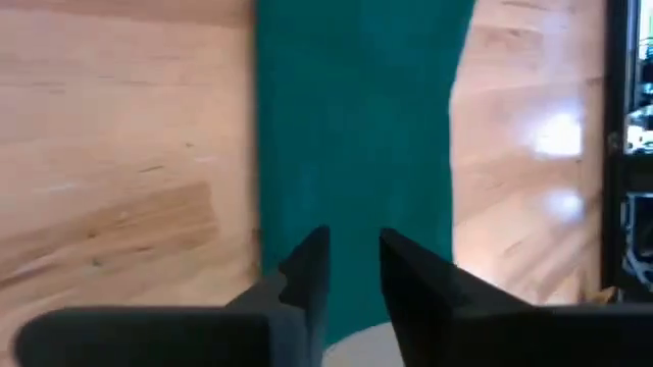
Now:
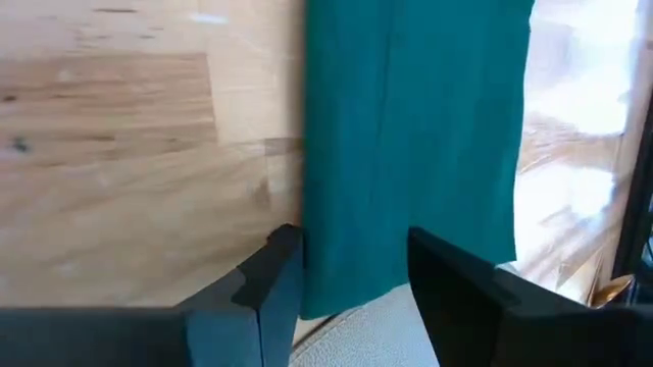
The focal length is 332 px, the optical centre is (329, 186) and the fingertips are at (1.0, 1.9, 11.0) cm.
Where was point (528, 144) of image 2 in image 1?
[476, 189]
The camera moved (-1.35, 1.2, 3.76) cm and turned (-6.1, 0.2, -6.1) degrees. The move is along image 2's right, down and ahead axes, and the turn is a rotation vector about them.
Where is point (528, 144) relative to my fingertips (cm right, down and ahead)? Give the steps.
In image 1: (476, 189)
Lens distortion: small
With the camera's turn undone = (476, 189) rotated by (6.1, -0.2, 6.1) degrees = (476, 169)
Parallax in x = 476 - 528 = -52 px
Pixels from centre = 476 - 329 = 147 px
Depth = (focal length * move right - pixels from centre * move ahead) / parallax = (332 * (-1.35) - 147 * 3.76) / (-52) = (-448.2 - 552.72) / (-52) = -1000.92 / (-52) = 19.2 cm
Right of the camera = (x - centre x) * depth / focal length = (528 - 329) * 19.2 / 332 = 11.5 cm
Down from the camera = (y - centre y) * depth / focal length = (144 - 186) * 19.2 / 332 = -2.4 cm
Offset = (right, down, depth) - fingertips = (11.5, -2.4, 19.2) - (1.0, 1.9, 11.0) = (10.5, -4.3, 8.2) cm
Would the fingertips close on that exact spot? no
